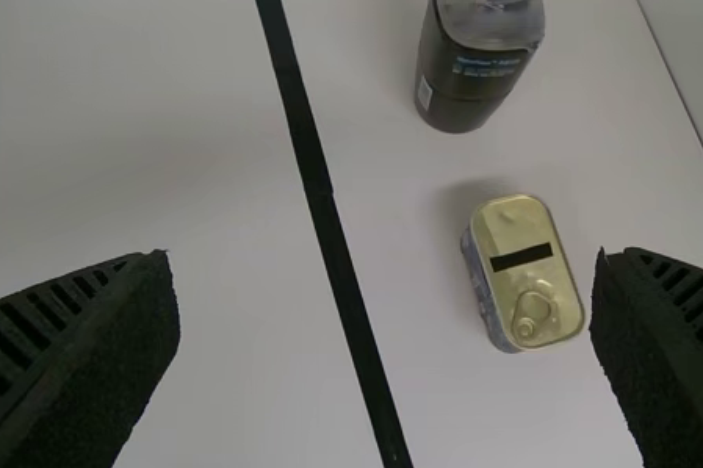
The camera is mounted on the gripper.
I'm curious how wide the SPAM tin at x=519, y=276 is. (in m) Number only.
0.062
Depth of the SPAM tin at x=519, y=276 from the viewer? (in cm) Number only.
39.7
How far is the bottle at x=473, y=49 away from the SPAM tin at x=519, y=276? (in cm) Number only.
14.4
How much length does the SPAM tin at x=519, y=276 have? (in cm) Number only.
9.9
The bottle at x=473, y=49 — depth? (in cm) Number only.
36.0
